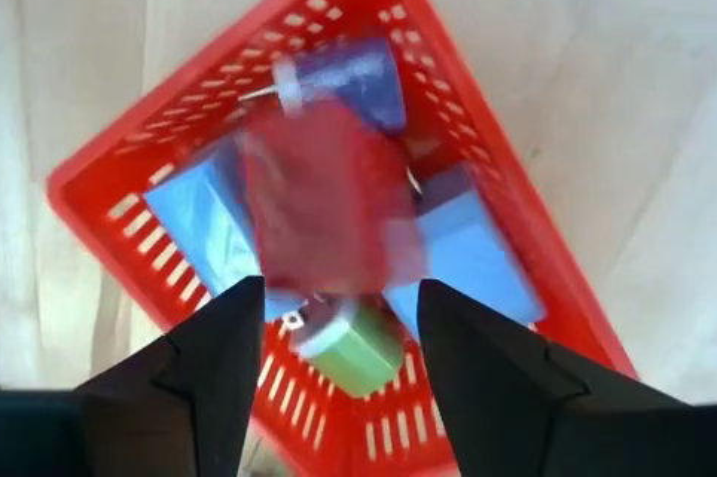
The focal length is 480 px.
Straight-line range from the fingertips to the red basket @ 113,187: 0.080 m.
